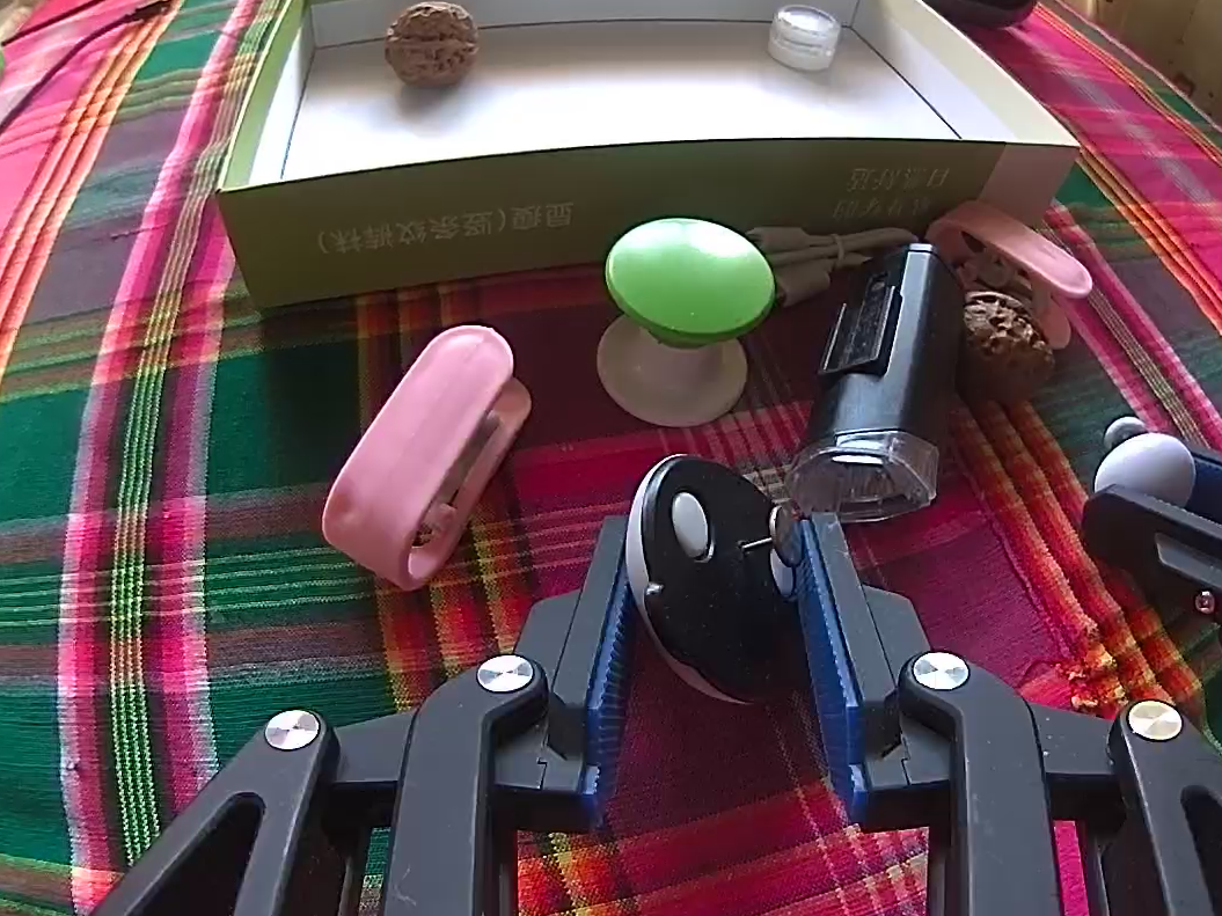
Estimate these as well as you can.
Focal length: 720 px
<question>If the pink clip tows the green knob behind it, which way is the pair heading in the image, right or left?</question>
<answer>Left.</answer>
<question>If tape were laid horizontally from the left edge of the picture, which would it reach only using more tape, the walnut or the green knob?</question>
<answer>The green knob.</answer>
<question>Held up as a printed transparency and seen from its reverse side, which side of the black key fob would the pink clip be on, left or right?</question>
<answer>Right.</answer>
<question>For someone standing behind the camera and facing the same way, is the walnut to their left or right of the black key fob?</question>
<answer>Left.</answer>
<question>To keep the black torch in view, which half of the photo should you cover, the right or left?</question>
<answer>Left.</answer>
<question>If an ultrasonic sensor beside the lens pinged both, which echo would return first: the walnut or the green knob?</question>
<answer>The green knob.</answer>
